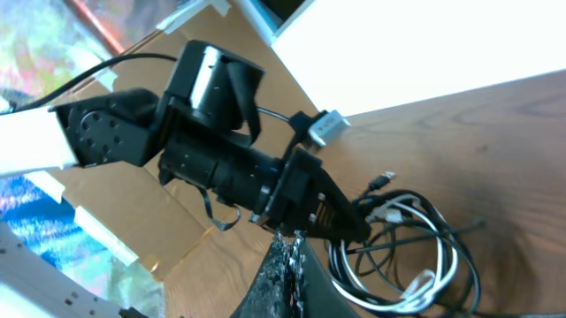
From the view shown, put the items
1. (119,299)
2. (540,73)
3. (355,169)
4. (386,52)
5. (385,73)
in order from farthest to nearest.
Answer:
(119,299) → (385,73) → (386,52) → (355,169) → (540,73)

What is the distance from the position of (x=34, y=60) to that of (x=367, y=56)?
91.1 centimetres

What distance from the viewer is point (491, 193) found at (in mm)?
361

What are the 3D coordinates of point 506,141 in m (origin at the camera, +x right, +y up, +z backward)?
(0.328, 0.023, -0.412)

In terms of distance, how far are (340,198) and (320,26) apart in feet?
2.25

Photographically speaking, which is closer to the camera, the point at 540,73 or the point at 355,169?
the point at 540,73

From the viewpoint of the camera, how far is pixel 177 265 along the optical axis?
917mm

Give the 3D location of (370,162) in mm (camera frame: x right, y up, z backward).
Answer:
(197, -11, -623)

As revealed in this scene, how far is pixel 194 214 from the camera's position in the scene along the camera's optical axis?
959 mm

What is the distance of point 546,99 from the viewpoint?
0.43 m

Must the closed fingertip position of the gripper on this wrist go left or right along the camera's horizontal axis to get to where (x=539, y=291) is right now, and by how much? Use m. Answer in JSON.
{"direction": "right", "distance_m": 0.227}

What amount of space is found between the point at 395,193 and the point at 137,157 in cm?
23.9

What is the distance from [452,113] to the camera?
0.57 m

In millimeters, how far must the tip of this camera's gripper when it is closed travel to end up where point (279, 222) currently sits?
145

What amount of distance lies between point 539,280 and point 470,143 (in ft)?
0.83

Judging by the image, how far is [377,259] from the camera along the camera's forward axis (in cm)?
40.0

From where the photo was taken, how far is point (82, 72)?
0.82 m

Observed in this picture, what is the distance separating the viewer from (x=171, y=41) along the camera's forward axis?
3.013 ft

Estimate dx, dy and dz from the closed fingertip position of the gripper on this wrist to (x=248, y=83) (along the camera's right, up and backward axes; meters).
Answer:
(-0.026, 0.095, -0.136)

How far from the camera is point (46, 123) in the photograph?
224 mm

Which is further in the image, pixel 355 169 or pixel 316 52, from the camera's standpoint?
pixel 316 52

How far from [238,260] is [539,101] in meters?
0.64

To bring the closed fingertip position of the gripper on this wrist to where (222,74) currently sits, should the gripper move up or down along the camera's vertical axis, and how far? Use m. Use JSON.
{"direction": "up", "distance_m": 0.100}

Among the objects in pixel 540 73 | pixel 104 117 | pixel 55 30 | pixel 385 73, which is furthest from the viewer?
pixel 55 30

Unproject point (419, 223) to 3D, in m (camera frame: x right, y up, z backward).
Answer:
(0.131, -0.062, -0.269)

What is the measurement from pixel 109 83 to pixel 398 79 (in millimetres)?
821
